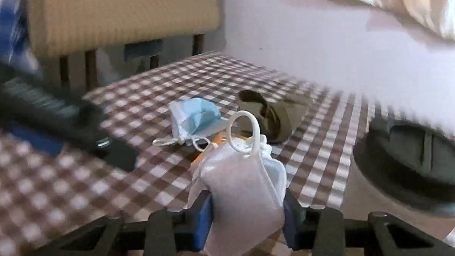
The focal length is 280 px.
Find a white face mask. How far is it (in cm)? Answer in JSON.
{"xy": [244, 180], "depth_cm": 11.7}
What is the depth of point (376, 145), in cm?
13.4
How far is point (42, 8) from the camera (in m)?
0.556
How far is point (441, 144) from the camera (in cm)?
14.4
